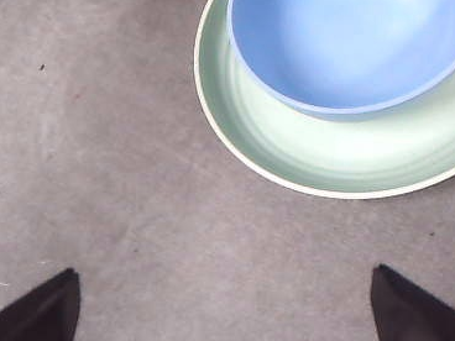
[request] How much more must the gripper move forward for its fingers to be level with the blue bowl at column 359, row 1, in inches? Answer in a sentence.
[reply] Measured along the approach axis, the fingertips are short of the blue bowl at column 359, row 1 by 10.6 in.
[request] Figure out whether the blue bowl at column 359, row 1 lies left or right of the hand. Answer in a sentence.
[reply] In this image, the blue bowl at column 359, row 1 sits on the gripper's right.
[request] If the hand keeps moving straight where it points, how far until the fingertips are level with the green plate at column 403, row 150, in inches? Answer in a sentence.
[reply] The along-axis distance from the fingertips to the green plate at column 403, row 150 works out to 7.5 in.
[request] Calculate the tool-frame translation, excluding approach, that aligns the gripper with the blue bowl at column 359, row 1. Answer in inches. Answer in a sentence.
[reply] The sideways and vertical offset from the gripper's axis to the blue bowl at column 359, row 1 is 3.4 in to the right and 1.2 in up.
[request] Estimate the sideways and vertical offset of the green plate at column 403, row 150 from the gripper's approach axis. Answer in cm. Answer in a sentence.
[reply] The sideways and vertical offset from the gripper's axis to the green plate at column 403, row 150 is 10.1 cm to the right and 4.2 cm down.
